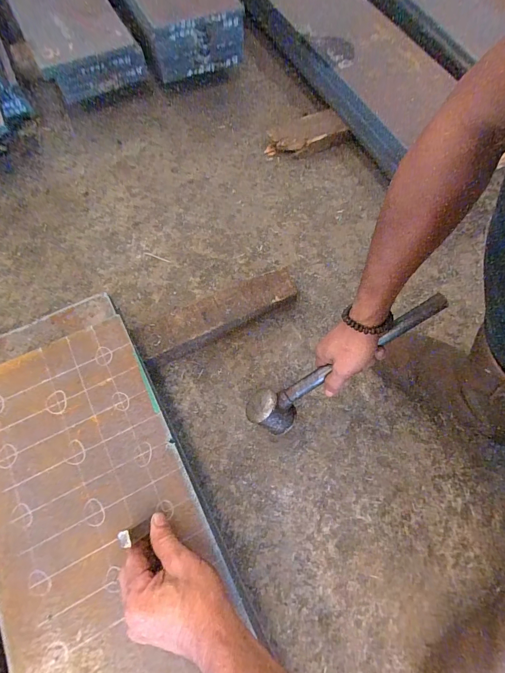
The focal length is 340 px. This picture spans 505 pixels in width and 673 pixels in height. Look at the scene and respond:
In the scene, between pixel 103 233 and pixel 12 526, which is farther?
pixel 103 233

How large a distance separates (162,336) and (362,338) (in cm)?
30.9

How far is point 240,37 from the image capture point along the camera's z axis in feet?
2.686

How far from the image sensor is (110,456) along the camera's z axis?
1.325 ft

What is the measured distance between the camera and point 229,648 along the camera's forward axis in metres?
0.264

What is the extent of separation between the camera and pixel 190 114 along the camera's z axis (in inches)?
32.74

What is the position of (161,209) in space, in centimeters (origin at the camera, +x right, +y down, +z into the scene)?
(-19.2, -26.6, 71.5)

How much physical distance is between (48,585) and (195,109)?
942 millimetres

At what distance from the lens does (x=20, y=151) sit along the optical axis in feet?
2.501

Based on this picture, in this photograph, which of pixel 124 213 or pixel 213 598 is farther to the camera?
pixel 124 213

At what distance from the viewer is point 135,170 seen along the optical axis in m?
0.766

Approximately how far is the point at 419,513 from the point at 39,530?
499 mm

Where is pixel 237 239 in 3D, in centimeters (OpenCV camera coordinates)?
(-3.0, -19.6, 68.8)

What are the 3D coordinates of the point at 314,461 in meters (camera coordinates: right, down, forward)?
(0.096, 0.193, 0.528)

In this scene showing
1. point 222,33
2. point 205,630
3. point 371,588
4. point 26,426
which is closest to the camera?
point 205,630

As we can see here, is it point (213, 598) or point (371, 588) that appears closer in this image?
point (213, 598)

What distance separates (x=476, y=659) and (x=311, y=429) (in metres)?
0.320

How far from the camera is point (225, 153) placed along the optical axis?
779 millimetres

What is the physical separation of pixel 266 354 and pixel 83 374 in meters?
0.288

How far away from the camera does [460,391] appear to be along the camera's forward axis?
555mm

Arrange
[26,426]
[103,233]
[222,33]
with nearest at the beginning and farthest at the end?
1. [26,426]
2. [103,233]
3. [222,33]

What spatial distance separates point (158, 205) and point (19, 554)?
624 millimetres

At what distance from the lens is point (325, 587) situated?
18.39 inches
